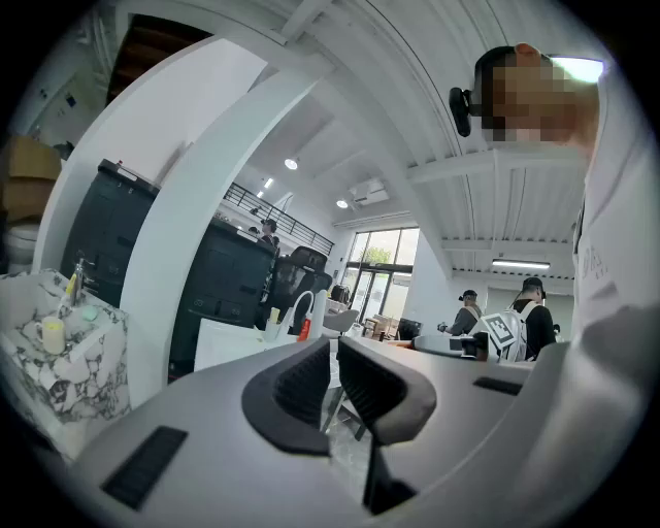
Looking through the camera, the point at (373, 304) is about 5.7 m away.
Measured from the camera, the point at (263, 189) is 5.6 m away.
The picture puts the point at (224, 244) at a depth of 0.8 m.
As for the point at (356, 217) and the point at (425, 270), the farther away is the point at (356, 217).
